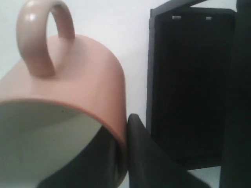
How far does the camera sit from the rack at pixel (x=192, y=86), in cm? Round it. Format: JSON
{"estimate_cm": 29}
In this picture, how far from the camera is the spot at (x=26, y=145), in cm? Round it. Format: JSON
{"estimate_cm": 13}
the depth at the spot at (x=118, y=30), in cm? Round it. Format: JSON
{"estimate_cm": 27}
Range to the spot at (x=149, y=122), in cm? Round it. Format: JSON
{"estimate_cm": 28}
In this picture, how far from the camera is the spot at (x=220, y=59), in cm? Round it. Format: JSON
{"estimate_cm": 29}
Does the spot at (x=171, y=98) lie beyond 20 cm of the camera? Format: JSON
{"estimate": true}
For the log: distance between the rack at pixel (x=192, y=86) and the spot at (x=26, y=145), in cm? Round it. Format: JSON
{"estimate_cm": 23}
